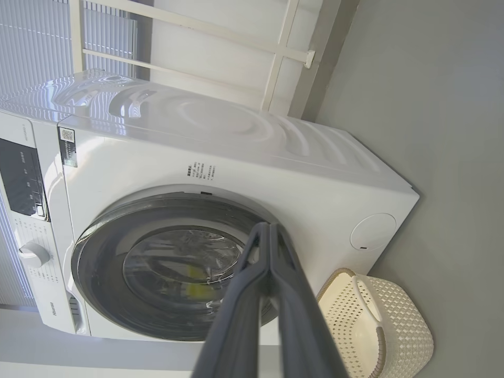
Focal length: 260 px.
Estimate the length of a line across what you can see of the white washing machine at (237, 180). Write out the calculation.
Actual span: about 78.3 cm
Endpoints: (16, 240), (364, 147)
Span in the image = sqrt((364 - 16)^2 + (240 - 147)^2) = 360 px
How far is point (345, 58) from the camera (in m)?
1.006
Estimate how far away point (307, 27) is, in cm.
107.0
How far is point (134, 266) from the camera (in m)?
0.527
